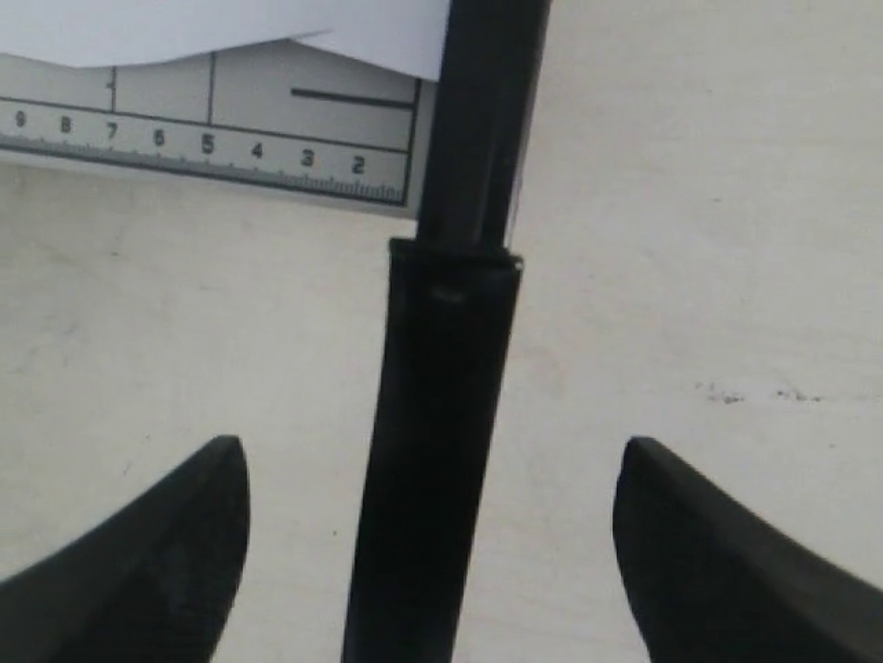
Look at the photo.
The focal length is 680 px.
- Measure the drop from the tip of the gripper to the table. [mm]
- 53 mm
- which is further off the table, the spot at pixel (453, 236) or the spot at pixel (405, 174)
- the spot at pixel (453, 236)
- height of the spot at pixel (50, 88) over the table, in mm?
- 38 mm
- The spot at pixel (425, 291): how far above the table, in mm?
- 74 mm
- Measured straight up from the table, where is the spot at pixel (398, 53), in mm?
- 46 mm
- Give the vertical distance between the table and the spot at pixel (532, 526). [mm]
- 0 mm
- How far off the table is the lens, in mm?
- 164 mm
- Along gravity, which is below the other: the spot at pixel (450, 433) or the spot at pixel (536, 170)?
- the spot at pixel (536, 170)
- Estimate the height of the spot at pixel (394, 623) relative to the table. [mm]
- 72 mm
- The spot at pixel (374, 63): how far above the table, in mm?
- 45 mm
